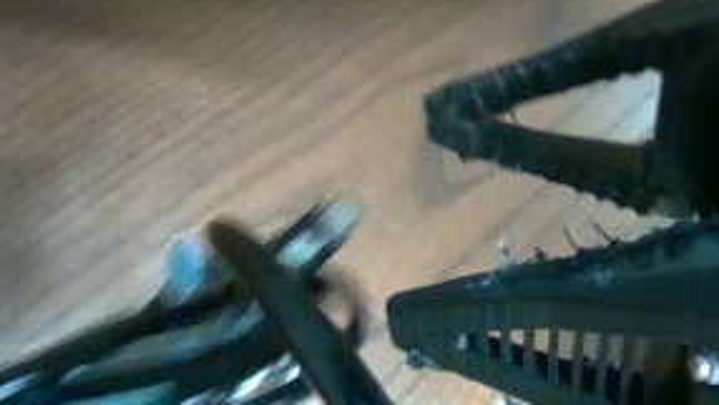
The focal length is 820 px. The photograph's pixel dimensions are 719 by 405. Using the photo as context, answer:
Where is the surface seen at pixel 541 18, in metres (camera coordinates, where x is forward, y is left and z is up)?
(0.383, -0.088, 0.088)

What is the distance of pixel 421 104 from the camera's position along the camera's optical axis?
0.35 meters

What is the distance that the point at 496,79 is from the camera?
0.20 m

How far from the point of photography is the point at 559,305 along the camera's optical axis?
142 millimetres

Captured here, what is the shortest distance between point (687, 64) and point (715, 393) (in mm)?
88

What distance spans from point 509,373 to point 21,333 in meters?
0.17

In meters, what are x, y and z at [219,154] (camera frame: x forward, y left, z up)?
(0.303, 0.048, 0.017)

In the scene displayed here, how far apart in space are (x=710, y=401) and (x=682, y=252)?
27 mm

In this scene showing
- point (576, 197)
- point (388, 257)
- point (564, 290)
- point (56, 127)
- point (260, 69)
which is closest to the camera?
point (564, 290)

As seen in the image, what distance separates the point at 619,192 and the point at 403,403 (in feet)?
0.52

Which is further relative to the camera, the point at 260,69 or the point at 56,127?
the point at 260,69

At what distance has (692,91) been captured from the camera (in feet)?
0.63

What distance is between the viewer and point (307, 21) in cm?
32.0

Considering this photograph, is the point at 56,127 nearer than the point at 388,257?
Yes

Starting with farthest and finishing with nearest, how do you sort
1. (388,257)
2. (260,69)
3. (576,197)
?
(576,197) → (388,257) → (260,69)

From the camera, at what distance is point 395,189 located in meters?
0.34

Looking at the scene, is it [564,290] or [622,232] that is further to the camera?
[622,232]

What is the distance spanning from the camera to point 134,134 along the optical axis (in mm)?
288

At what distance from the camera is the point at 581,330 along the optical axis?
0.14 metres

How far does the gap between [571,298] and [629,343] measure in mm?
15

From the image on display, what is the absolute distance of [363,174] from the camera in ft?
1.09

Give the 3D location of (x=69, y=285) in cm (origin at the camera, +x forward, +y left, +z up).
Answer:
(27.7, 9.1, -2.7)
